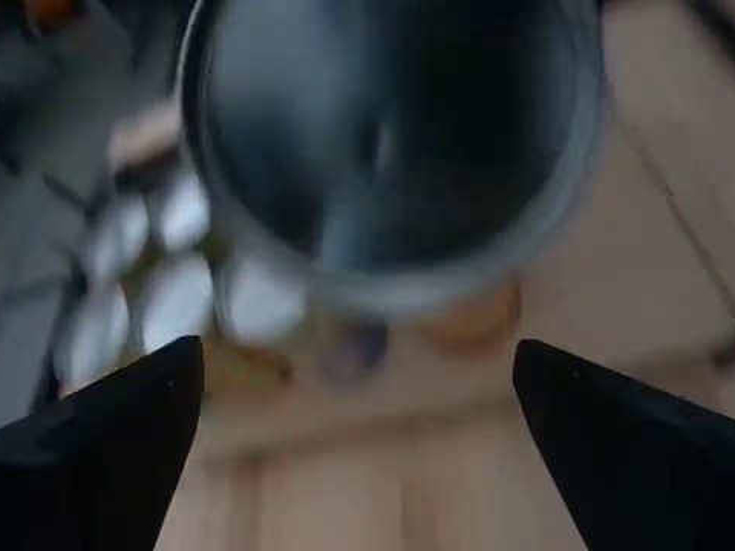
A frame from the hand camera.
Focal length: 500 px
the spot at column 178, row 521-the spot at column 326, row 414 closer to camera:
the spot at column 326, row 414
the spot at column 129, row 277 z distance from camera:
33.3cm
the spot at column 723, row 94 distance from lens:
36.8cm
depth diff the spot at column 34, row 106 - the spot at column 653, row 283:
327.3cm
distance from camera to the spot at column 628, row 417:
7.8cm
